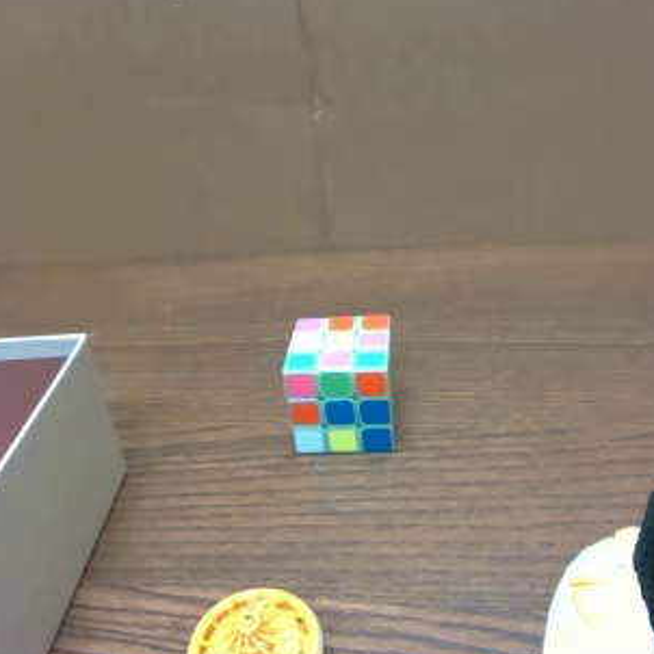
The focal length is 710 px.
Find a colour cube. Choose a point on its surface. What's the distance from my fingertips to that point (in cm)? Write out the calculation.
Where the fingertips would meet: pixel (293, 530), depth ≈ 9.5 cm
Colour cube: pixel (336, 371), depth ≈ 36.7 cm
Ahead = object depth - fingertip depth = 36.7 - 9.5 = 27.2 cm
Right of the fingertips ≈ 2.2 cm
Down from the fingertips ≈ 1.7 cm
Distance = √(ahead² + right² + down²) = √(27.2² + 2.2² + 1.7²) = 27.3 cm
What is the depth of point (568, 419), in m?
0.392
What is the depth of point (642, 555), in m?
0.095
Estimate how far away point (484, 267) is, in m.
0.574
